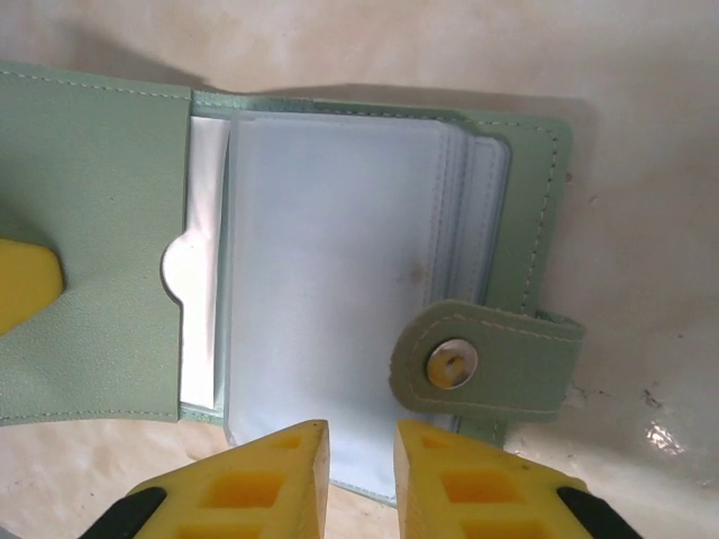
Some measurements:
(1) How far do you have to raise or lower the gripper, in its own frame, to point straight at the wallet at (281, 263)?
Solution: Up: 27 millimetres.
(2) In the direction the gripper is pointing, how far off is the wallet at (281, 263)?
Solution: Approx. 33 millimetres.
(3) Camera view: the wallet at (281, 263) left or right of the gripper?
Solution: Left.
